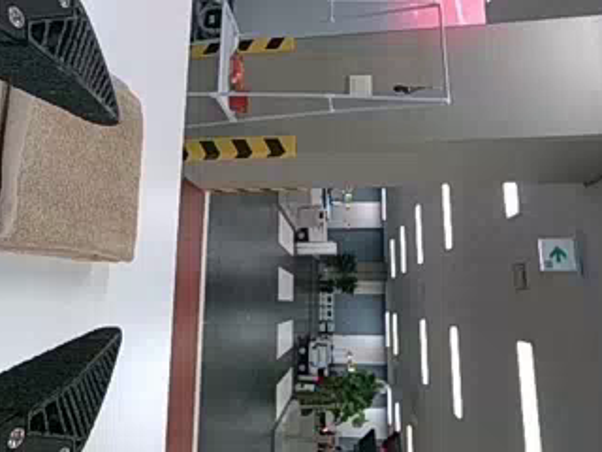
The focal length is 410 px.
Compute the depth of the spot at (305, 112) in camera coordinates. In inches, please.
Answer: 90.0 inches.
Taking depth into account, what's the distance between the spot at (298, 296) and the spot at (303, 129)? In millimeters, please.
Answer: 7097 millimeters.
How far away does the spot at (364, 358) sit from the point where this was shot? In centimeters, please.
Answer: 1199.2 centimeters.
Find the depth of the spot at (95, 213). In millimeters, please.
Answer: 363 millimeters.
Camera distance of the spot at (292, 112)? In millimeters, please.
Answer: 2296 millimeters.
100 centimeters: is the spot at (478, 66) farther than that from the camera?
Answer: Yes.
